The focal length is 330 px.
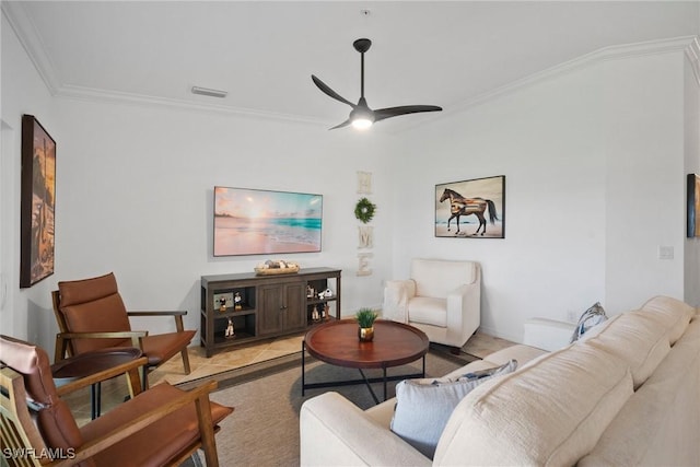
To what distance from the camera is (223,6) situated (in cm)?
218

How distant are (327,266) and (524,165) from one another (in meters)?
2.75

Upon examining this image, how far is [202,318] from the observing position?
12.1 ft

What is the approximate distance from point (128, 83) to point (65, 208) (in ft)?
4.49

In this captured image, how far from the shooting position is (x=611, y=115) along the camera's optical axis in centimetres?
293

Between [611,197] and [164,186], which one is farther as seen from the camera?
[164,186]

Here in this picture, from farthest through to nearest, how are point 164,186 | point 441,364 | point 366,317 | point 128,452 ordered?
point 164,186
point 441,364
point 366,317
point 128,452

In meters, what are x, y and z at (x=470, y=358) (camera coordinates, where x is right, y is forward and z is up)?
(1.19, 3.22, -1.23)

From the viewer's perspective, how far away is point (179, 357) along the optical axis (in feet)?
11.0

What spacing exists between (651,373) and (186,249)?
391cm

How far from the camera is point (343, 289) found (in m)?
4.82

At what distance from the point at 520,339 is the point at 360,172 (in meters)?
3.01

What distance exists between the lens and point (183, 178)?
372 centimetres

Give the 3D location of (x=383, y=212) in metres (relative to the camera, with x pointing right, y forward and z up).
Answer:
(0.53, 5.18, 0.33)

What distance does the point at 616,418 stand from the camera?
89 cm

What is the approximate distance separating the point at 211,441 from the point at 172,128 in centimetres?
333

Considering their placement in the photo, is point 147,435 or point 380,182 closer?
point 147,435

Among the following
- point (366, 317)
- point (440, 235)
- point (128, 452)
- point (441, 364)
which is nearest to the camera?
point (128, 452)

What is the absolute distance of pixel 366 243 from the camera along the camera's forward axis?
196 inches

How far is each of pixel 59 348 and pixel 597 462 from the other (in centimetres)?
311

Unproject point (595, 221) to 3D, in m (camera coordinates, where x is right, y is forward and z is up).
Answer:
(2.27, 3.03, 0.11)

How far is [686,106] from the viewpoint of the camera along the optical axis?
9.09 feet

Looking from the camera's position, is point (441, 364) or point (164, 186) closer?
point (441, 364)
